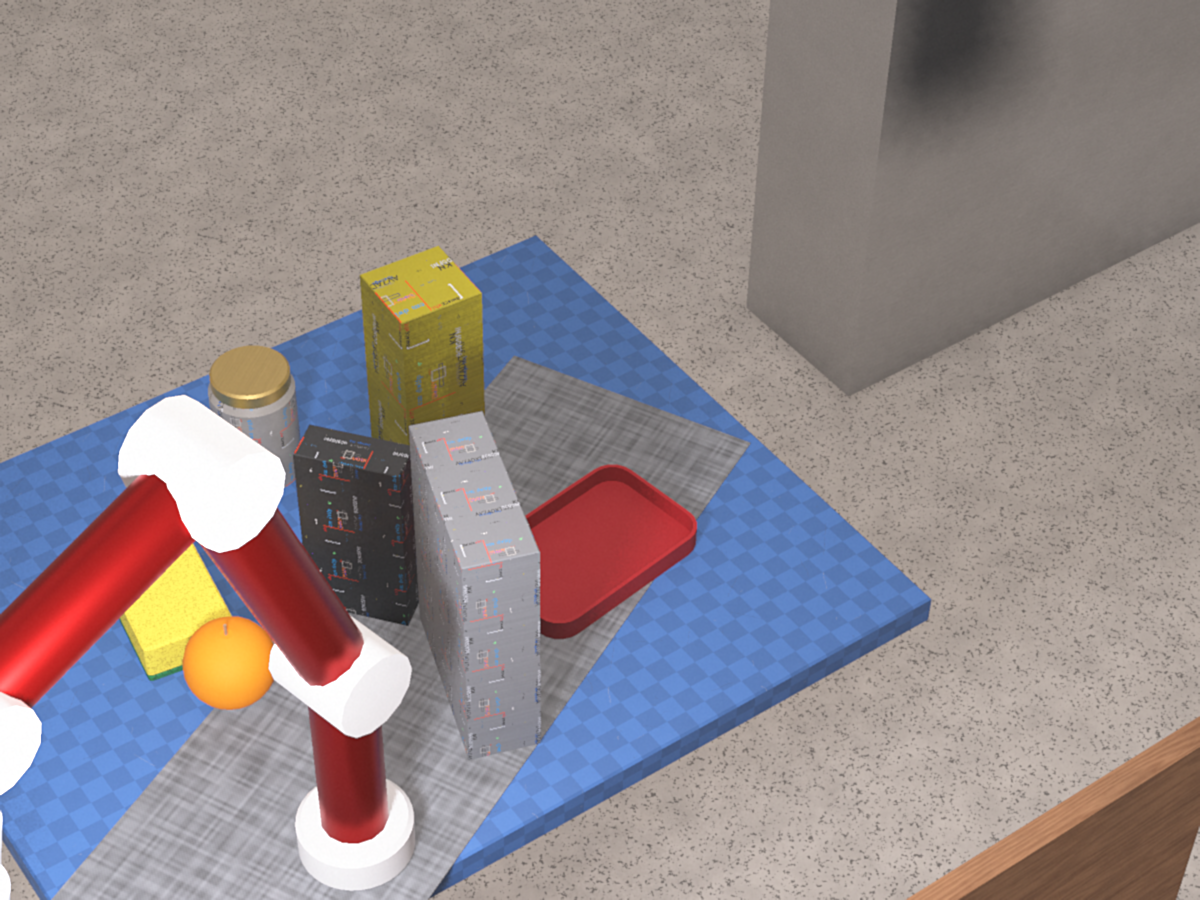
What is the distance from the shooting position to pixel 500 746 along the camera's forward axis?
69.44 inches

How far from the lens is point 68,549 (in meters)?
1.312

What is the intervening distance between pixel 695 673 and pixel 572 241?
66.30 inches

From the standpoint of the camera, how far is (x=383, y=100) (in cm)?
369.1

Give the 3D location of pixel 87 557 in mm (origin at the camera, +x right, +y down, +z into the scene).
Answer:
(-289, 61, 1302)

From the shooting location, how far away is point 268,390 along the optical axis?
6.211 feet

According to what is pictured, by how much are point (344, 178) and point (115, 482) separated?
162.7 centimetres

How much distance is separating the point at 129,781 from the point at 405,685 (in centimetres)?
29.6

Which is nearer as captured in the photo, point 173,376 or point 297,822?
point 297,822

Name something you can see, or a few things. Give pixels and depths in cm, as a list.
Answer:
- tray (604, 546): 192.5 cm

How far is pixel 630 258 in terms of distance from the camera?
11.198ft

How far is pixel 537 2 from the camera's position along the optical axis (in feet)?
12.802

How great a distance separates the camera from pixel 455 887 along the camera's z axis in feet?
8.534

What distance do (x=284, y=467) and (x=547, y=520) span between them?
22.7 centimetres

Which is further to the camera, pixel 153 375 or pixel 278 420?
pixel 153 375

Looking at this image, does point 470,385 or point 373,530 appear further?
point 470,385

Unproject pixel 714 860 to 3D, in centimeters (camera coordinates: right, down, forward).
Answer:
(13.1, 46.8, 263.3)

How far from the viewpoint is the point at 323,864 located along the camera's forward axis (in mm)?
1658
